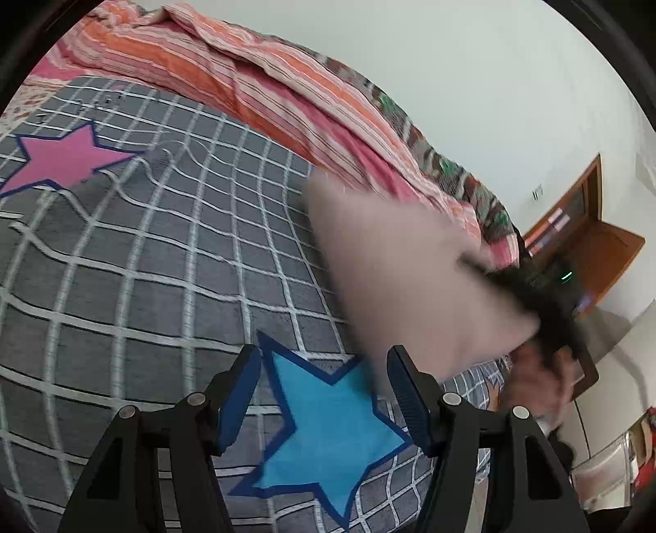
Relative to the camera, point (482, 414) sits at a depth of 67 millimetres.
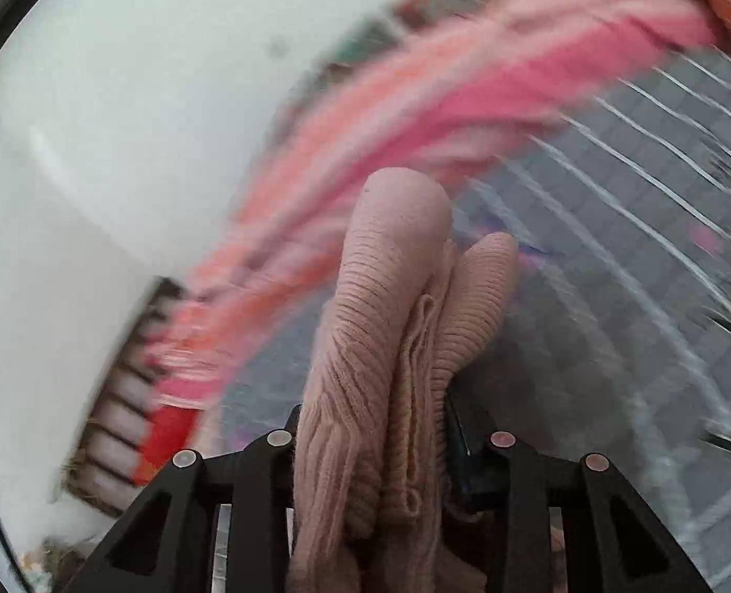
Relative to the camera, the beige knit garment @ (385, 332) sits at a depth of 94 millimetres.
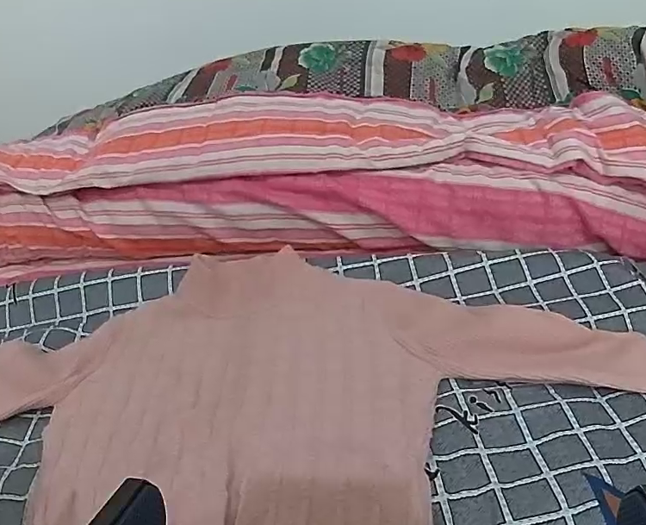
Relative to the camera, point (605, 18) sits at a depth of 746 millimetres.
